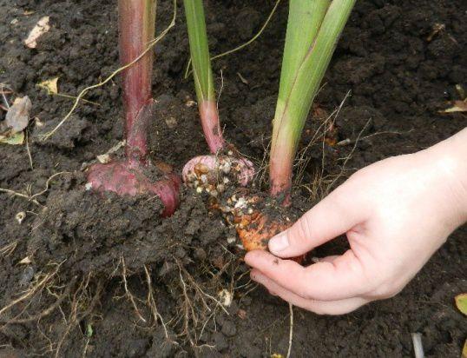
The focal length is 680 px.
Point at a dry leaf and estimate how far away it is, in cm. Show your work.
Location: (18, 115)
Endpoints: (10, 134), (26, 96)
Apparent span = sqrt((26 - 10)^2 + (134 - 96)^2) = 41 px
Real span: about 3.0 cm
Distance = focal length * real span / apparent span = 680 * 3.0 / 41 = 49.8 cm
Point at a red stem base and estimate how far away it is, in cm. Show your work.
Location: (134, 182)
Endpoints: (88, 169), (178, 195)
Apparent span = sqrt((178 - 88)^2 + (195 - 169)^2) = 94 px
Real span: about 5.9 cm
Distance = focal length * real span / apparent span = 680 * 5.9 / 94 = 42.7 cm
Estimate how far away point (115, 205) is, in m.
0.419
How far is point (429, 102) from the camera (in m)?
0.519
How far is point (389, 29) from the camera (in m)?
0.537
